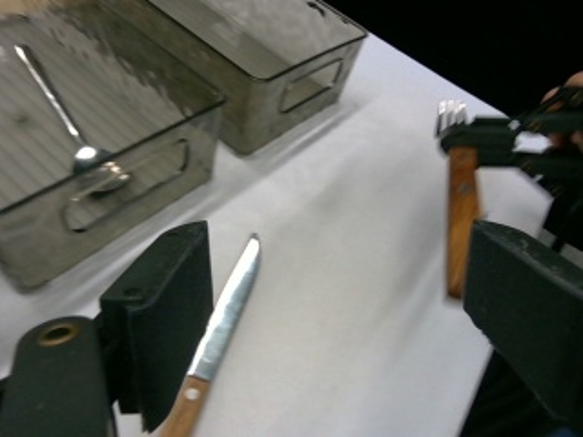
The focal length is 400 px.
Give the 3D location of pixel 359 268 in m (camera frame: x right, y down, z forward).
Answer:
(0.052, 0.038, 0.296)

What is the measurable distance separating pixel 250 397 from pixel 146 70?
24.0 centimetres

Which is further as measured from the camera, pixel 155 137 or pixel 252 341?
pixel 252 341

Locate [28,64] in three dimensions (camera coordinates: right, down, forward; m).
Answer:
(-0.221, -0.130, 0.340)

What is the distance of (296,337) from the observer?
0.829 ft

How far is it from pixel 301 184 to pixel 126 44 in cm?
17.0

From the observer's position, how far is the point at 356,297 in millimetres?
280

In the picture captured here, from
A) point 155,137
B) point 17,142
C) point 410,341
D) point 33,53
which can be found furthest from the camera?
point 33,53

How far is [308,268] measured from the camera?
286 mm

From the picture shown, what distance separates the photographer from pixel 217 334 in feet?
0.794

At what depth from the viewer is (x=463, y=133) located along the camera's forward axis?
0.703 ft

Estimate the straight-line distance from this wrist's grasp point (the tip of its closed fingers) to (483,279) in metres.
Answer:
0.039

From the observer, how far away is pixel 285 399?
22.9 cm

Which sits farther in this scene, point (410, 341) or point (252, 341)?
point (410, 341)

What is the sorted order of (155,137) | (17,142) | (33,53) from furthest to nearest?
(33,53) > (17,142) > (155,137)

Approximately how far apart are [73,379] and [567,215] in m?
0.245

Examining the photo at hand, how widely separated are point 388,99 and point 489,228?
38.3 centimetres

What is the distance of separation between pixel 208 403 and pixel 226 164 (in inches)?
7.17

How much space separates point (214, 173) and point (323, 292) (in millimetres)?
128

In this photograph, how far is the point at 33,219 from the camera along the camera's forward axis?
0.193 m

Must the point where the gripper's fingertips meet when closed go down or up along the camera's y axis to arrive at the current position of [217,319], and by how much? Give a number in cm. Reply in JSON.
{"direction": "down", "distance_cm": 5.5}

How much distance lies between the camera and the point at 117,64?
0.322 meters

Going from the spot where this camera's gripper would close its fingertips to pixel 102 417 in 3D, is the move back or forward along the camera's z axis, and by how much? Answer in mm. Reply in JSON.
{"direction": "back", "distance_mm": 64}

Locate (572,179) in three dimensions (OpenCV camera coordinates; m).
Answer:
(0.152, -0.021, 0.206)

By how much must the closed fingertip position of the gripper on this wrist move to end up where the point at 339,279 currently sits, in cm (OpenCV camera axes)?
(2.1, 3.7, 17.3)

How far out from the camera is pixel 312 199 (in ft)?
1.073
